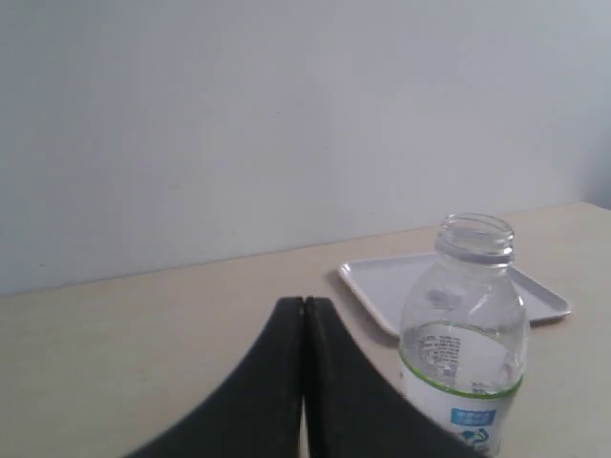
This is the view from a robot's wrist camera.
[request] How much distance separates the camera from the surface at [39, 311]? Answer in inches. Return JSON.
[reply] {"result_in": 22.0}
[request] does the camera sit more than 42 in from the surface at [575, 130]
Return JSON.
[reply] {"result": false}
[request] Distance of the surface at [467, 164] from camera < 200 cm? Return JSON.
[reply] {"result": true}
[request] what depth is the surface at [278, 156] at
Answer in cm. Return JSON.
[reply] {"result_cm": 65.3}
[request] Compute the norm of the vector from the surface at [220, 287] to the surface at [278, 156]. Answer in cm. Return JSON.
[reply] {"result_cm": 19.5}
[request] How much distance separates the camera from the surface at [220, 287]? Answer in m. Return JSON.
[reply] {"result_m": 0.617}
